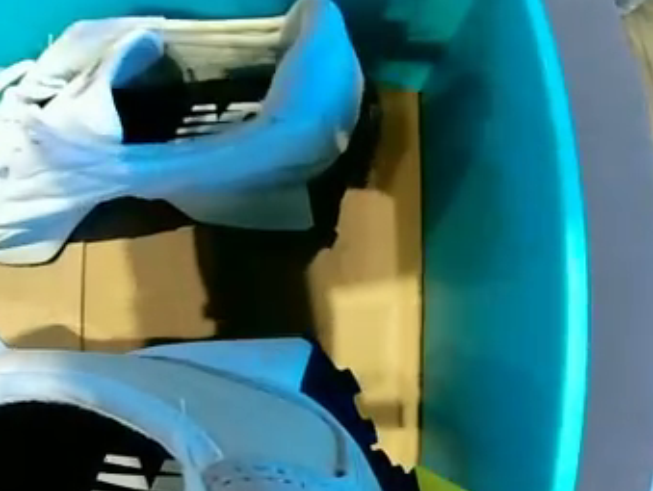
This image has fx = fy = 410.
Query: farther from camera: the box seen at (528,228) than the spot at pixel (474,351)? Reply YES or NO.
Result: NO
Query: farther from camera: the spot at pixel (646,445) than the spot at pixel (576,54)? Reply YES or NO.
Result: NO
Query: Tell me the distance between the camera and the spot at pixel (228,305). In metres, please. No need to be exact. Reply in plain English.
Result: I'd estimate 0.23 meters.
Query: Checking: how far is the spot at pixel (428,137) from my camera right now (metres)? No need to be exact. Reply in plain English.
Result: The camera is 0.23 meters from the spot at pixel (428,137).
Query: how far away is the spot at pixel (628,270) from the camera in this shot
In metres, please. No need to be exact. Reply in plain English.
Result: It's about 0.26 meters away.
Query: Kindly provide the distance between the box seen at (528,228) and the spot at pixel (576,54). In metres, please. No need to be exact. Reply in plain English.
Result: Around 0.28 meters, point to point.
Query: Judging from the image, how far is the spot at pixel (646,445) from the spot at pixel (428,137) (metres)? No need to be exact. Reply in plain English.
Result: My estimate is 0.31 meters.
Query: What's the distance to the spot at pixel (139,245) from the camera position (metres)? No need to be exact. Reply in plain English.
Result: Maybe 0.23 meters.
